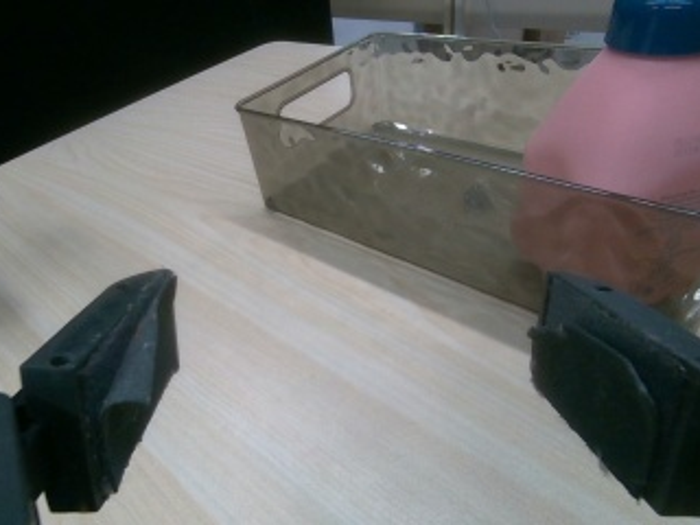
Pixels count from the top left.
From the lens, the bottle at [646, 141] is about 17.7 centimetres away.
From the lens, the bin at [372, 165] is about 24.6 centimetres away.
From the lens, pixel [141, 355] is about 7.6 centimetres away.
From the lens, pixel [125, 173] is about 41.3 centimetres away.
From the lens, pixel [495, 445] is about 19.4 centimetres away.
